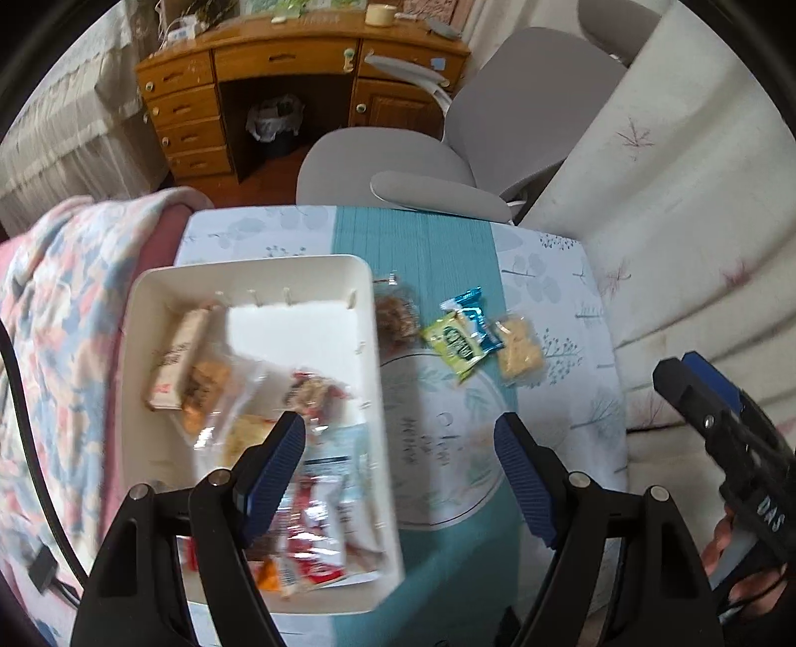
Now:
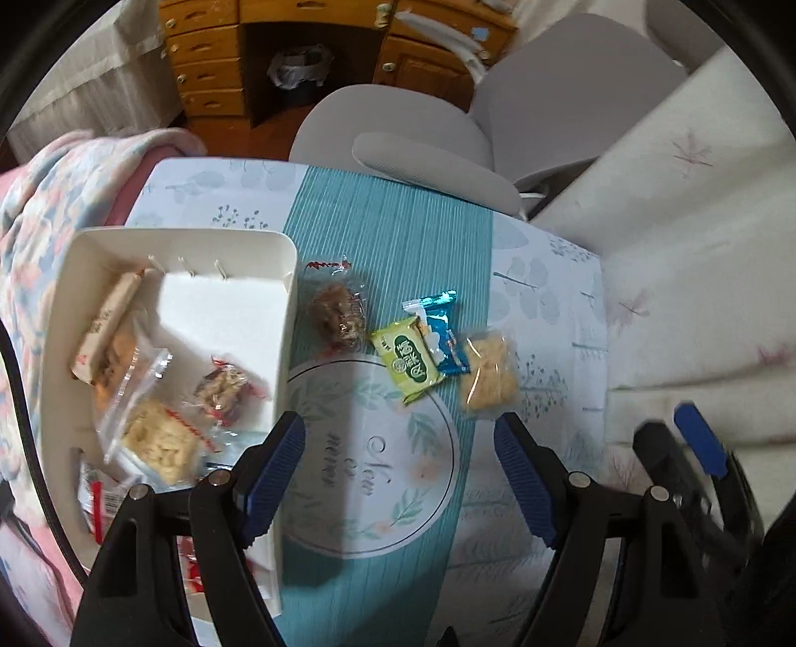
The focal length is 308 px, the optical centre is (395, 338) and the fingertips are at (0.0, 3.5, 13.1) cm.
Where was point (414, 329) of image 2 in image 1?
[455, 321]
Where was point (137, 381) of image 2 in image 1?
[234, 396]
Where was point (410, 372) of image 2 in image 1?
[460, 354]
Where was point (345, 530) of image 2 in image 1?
[430, 503]
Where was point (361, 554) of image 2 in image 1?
[448, 522]
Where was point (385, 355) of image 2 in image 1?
[437, 345]
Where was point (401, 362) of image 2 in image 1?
[451, 348]
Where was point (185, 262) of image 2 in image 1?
[255, 292]
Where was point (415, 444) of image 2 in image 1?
[474, 414]
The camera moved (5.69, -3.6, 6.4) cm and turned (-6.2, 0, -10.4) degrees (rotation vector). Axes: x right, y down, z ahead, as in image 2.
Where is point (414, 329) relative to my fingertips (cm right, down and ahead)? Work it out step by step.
Match in image 1: (455, 321)
Lens distortion: small
Without the rotation = (455, 321) rotated by (6.2, 0, 10.4) degrees = (461, 299)
Parallax in x = 461 - 414 = 47 px
Pixels from centre = 461 - 395 = 66 px
Depth = (focal length × move right - pixels from centre × move ahead) / parallax = (308 × 5.69 - 66 × 6.4) / 47 = (1752.52 - 422.4) / 47 = 1330.12 / 47 = 28.3 cm
Right of the camera = (x - centre x) × depth / focal length = (414 - 395) × 28.3 / 308 = 1.7 cm
Down from the camera = (y - centre y) × depth / focal length = (329 - 338) × 28.3 / 308 = -0.8 cm
Offset = (right, down, depth) - fingertips = (1.7, -0.8, 28.3) - (0.0, 3.5, 13.1) = (1.7, -4.3, 15.2) cm
Is that point where the fingertips would close? no
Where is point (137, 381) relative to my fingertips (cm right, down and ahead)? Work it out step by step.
Match in image 1: (234, 396)
Lens distortion: too large to triangulate
Depth by eye ≈ 17.0 cm
Right of the camera ≈ -19.7 cm
Down from the camera ≈ 3.3 cm
Offset = (right, down, depth) - fingertips = (-19.7, 3.3, 17.0) - (0.0, 3.5, 13.1) = (-19.7, -0.2, 3.9) cm
Is that point where the fingertips would close? no
